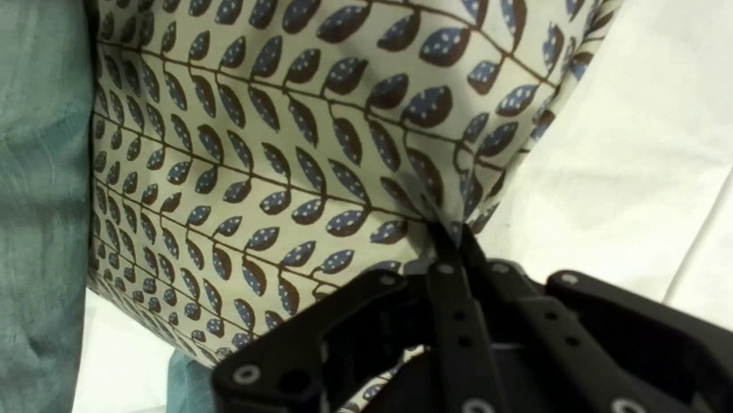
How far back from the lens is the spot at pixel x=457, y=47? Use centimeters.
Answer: 14.7 centimeters
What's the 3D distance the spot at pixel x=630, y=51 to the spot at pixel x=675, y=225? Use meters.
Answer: 0.109 meters
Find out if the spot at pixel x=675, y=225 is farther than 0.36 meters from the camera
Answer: no
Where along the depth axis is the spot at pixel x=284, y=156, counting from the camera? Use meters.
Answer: 0.198 meters
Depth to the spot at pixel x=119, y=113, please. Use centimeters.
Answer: 24.3 centimeters
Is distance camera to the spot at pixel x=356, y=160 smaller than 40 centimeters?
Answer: yes
